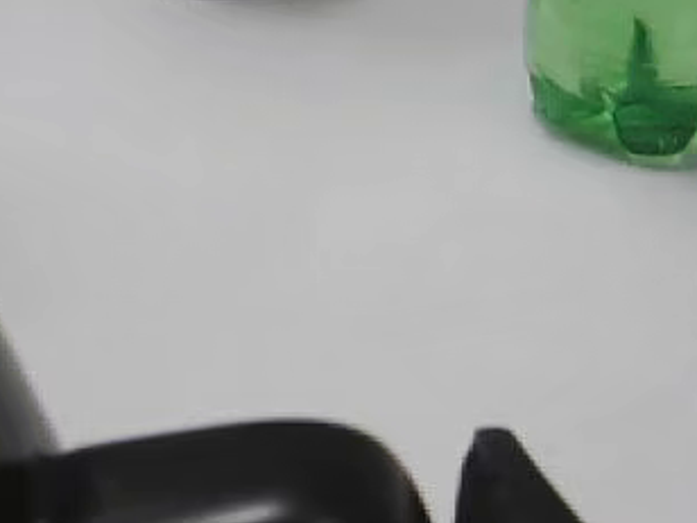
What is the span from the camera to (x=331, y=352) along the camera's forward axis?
21.9 cm

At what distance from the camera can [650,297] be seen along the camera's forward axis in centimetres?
22.6

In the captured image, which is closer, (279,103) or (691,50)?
(691,50)

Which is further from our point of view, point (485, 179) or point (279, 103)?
point (279, 103)

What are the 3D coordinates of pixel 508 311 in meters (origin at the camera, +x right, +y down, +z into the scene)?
(0.033, 0.010, 0.225)

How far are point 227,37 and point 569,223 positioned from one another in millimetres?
129

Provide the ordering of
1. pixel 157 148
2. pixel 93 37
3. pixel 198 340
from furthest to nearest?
pixel 93 37 → pixel 157 148 → pixel 198 340

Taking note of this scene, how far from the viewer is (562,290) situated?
0.230m

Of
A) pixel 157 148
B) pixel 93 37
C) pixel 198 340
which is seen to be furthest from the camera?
pixel 93 37

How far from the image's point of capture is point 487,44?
1.034ft

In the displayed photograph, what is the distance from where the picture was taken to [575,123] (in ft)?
0.880

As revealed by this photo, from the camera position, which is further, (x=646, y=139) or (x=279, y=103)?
(x=279, y=103)

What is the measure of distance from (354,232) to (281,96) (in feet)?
0.210

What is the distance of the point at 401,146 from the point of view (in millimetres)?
276

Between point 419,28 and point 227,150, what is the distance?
0.080 m

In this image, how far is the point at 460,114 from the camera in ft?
0.939

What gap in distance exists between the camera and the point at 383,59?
0.311m

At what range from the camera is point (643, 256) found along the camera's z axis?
0.237m

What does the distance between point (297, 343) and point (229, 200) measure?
0.053 m

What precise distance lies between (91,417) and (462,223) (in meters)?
0.092

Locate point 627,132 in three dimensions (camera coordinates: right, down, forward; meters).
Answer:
(0.066, -0.030, 0.262)

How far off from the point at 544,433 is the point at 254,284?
0.073 meters

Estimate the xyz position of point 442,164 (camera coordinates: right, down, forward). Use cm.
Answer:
(2.3, -2.4, 26.9)
